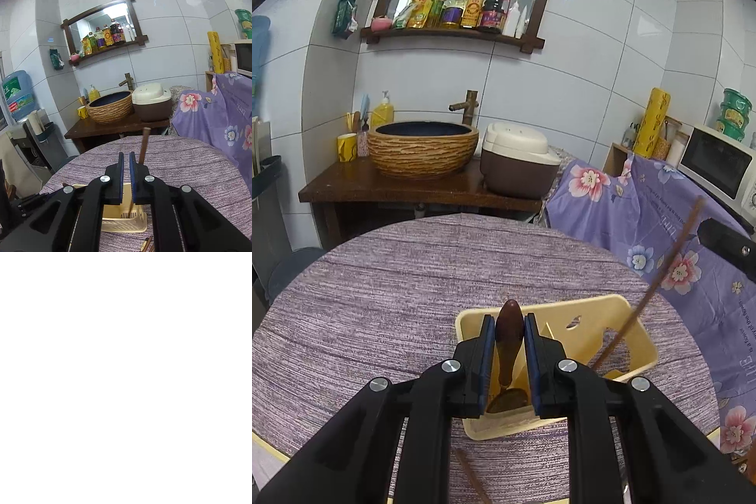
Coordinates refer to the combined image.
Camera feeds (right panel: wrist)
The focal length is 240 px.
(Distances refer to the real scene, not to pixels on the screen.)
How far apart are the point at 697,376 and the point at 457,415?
17.68 inches

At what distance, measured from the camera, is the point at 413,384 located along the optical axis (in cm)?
6.6

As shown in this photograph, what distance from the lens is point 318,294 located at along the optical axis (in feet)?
0.937

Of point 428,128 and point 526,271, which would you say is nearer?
point 526,271

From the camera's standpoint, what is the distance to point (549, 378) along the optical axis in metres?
0.072

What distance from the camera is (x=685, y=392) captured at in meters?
0.247

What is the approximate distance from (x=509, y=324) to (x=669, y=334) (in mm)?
408

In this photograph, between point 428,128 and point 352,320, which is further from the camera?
point 428,128

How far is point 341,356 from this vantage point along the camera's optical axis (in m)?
0.227

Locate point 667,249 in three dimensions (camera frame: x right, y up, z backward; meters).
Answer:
(0.584, 0.014, -0.705)

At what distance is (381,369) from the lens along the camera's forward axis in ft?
0.761

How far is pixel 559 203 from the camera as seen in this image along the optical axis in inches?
27.75

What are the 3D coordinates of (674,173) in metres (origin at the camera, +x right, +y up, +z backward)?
(0.652, 0.310, -0.707)

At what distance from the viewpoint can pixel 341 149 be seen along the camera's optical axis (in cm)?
70.6

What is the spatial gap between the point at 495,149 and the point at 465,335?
543mm

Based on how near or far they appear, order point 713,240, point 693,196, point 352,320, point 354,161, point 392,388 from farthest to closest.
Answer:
point 354,161
point 693,196
point 352,320
point 713,240
point 392,388

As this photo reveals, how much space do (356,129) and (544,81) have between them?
83.1 centimetres
